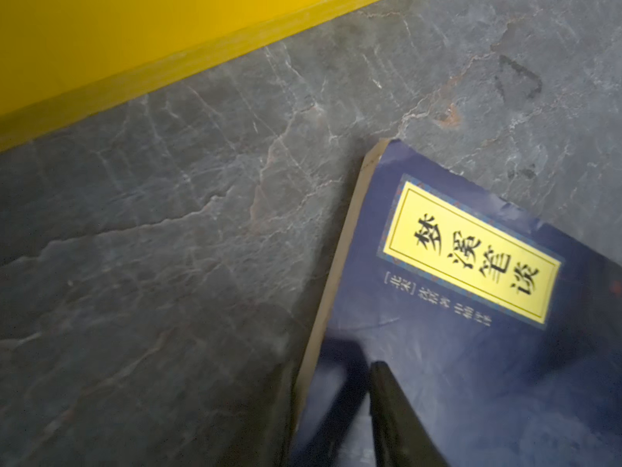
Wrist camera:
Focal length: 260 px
Give me the depth of pixel (x=369, y=442). [metres] Answer in JSON.
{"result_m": 0.095}
Give me the depth of pixel (x=451, y=59). [metres] Answer in JSON.
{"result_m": 0.154}
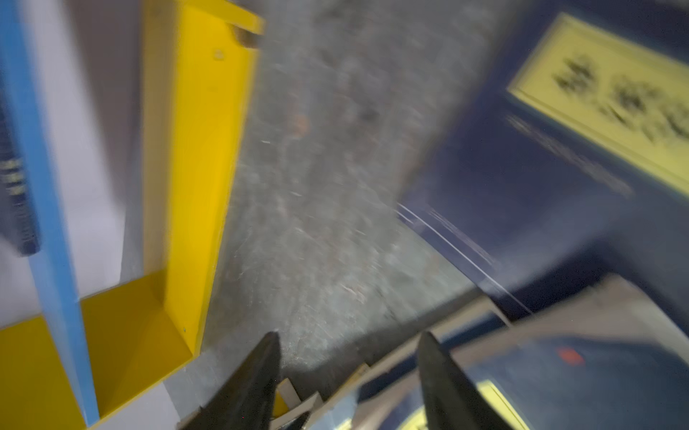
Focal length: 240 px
Give me the depth of pixel (x=198, y=121). [metres] Answer in JSON.
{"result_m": 0.261}
Give me the depth of pixel (x=585, y=243). [metres] Answer in JSON.
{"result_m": 0.113}
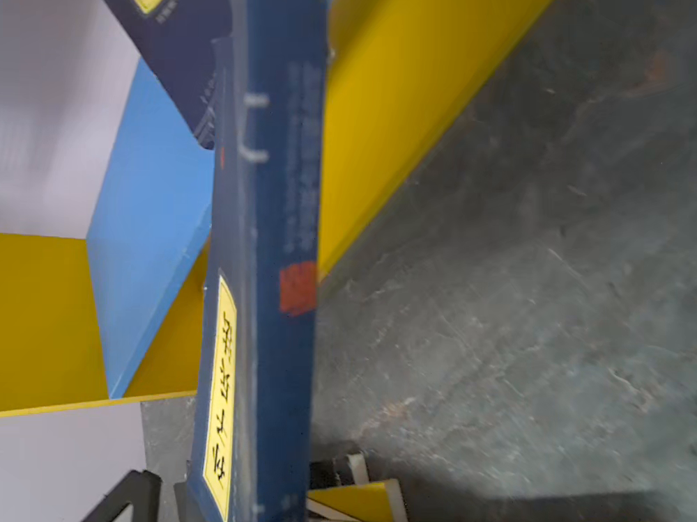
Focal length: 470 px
Give me the depth of pixel (x=285, y=518). [metres] Answer in JSON.
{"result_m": 0.069}
Give me the depth of pixel (x=470, y=230). [metres] Answer in JSON.
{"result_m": 0.312}
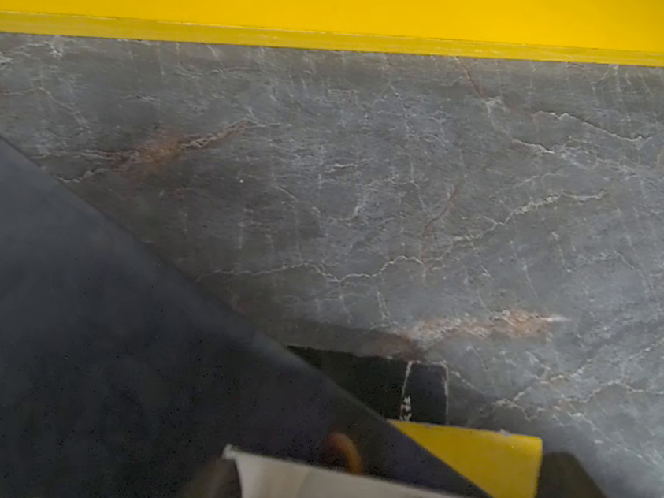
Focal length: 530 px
Give me the depth of pixel (x=83, y=395). [metres] Answer in JSON.
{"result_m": 0.120}
Give me the depth of pixel (x=383, y=224). [metres] Answer in JSON.
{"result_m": 0.228}
